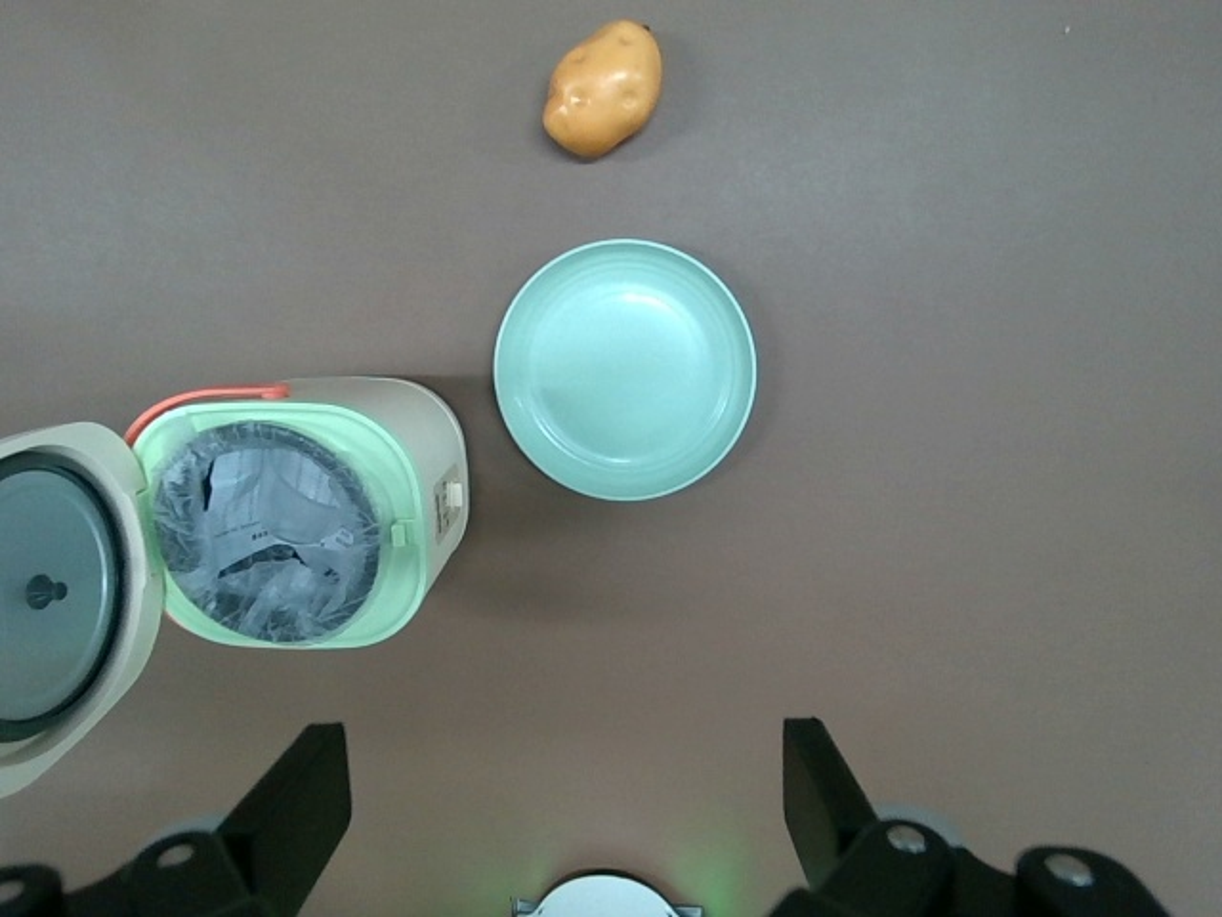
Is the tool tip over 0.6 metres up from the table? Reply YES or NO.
NO
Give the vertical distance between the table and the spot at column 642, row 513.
0.000 metres
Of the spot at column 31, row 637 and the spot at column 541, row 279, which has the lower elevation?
the spot at column 541, row 279
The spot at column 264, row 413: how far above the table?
0.170 metres
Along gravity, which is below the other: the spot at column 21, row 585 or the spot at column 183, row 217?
the spot at column 183, row 217
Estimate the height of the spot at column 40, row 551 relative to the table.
0.243 metres
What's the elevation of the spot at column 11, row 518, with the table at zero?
0.255 metres
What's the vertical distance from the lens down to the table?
0.581 metres
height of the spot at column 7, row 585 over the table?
0.266 metres
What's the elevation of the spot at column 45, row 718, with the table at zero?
0.264 metres
